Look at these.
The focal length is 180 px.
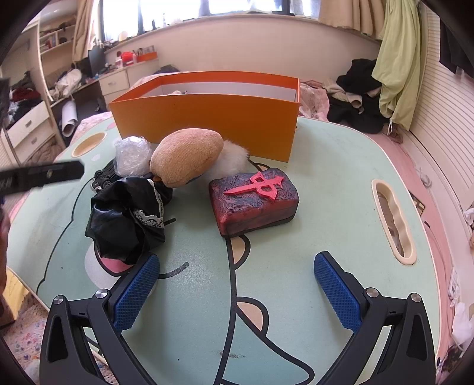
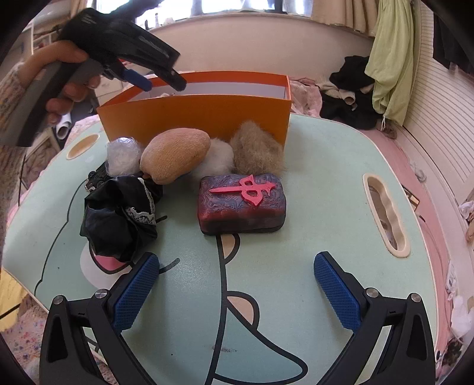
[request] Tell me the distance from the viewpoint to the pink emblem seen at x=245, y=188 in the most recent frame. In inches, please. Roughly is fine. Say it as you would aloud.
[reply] five inches
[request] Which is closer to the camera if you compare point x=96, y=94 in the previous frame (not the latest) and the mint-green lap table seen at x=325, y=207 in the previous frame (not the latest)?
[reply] the mint-green lap table seen at x=325, y=207 in the previous frame (not the latest)
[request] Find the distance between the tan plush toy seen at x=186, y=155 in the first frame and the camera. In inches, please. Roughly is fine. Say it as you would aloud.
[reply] five inches
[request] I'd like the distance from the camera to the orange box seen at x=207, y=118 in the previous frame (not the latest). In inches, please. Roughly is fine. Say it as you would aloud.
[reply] seven inches
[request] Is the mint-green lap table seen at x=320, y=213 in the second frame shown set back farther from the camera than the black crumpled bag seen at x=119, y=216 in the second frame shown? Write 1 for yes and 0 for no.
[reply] 1
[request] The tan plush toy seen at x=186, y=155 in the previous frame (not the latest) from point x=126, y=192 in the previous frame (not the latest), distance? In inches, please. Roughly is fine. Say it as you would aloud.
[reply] two inches
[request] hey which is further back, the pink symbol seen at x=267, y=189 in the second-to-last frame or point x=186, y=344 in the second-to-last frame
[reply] the pink symbol seen at x=267, y=189 in the second-to-last frame
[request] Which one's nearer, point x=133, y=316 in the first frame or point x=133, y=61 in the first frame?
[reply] point x=133, y=316 in the first frame
